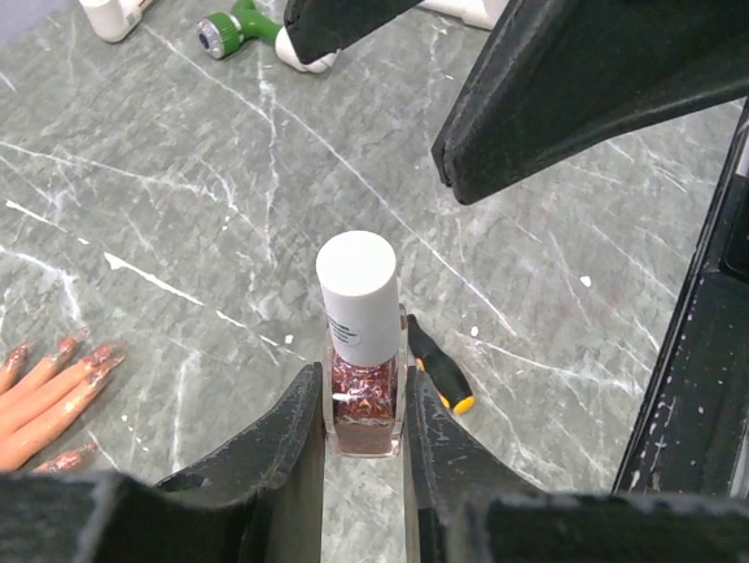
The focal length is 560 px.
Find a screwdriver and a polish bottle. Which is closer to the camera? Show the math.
Screwdriver: at (443, 363), depth ~ 39.9 cm
Polish bottle: at (357, 258), depth ~ 10.6 cm
Compare the depths: 10.6 < 39.9
Answer: polish bottle
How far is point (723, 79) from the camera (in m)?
0.093
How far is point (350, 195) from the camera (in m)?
0.497
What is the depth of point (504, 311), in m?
0.444
